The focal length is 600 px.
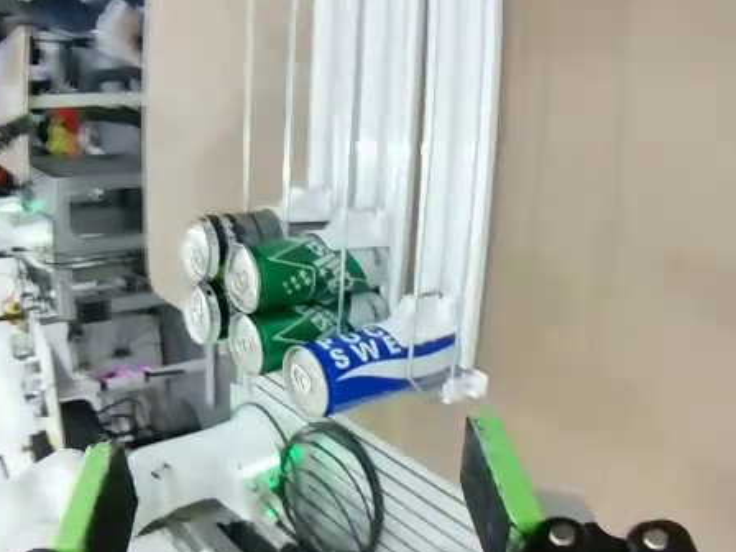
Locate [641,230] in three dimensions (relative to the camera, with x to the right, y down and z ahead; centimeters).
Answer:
(17.1, -2.9, 34.8)

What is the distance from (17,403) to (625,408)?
2.91 meters

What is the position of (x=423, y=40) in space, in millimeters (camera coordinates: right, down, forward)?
(46, -187, 452)

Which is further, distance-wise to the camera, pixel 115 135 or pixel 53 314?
pixel 115 135

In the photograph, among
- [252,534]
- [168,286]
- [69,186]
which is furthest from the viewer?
[69,186]

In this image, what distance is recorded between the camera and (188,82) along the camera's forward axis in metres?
0.78

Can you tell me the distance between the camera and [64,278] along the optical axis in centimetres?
241.4

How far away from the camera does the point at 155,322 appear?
3.32 meters

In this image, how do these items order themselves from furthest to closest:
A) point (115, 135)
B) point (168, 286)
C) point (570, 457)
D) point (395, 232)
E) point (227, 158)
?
point (115, 135) → point (168, 286) → point (227, 158) → point (395, 232) → point (570, 457)

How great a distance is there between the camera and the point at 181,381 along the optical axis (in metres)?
3.17

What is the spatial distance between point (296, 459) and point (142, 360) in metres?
2.64

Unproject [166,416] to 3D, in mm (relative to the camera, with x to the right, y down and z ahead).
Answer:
(-1191, 838, 3362)

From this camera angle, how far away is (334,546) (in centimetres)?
90.1

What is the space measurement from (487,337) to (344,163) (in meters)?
0.21

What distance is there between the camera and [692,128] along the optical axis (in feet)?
1.02

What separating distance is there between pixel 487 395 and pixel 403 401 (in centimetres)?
10.0

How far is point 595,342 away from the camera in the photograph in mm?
383

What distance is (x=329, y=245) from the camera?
47.4 cm

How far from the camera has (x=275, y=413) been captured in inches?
38.68

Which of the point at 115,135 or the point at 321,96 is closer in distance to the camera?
the point at 321,96

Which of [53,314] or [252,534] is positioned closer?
[252,534]

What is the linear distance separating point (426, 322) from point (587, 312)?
12.2cm

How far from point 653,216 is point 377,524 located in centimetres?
63.2
